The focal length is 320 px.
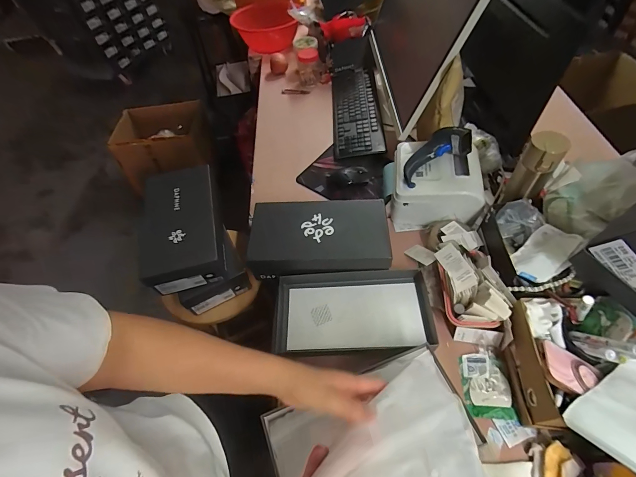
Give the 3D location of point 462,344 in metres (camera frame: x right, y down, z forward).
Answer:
(0.276, 0.202, 0.607)

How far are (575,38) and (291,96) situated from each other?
796 millimetres

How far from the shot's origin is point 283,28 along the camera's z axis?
124.1cm

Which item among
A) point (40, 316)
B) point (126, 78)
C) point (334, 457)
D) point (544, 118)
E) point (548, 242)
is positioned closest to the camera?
point (40, 316)

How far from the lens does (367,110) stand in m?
1.00

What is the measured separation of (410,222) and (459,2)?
41.32 inches

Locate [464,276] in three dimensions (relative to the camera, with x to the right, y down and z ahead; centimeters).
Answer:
(28.1, 7.3, 60.9)

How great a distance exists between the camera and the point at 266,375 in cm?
39.0

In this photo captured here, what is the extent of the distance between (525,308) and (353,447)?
1.205 ft

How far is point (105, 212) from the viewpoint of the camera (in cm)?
177.3

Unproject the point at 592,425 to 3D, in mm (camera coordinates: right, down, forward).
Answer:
(352, 240, 407)

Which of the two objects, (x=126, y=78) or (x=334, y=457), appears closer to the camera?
(x=334, y=457)

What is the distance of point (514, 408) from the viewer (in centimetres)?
53.6

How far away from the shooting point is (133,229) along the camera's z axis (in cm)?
173.6

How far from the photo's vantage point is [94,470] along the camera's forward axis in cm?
21.8

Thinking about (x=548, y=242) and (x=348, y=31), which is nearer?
(x=548, y=242)

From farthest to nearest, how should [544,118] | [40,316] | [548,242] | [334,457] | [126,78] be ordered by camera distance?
[126,78] > [544,118] > [548,242] > [334,457] > [40,316]

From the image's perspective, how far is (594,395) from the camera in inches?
17.64

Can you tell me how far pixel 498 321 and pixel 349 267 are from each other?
291 mm

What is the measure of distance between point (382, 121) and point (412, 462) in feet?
2.82

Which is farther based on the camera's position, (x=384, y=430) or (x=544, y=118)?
(x=544, y=118)

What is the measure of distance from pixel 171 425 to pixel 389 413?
11.20 inches

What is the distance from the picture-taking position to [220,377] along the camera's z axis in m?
0.38
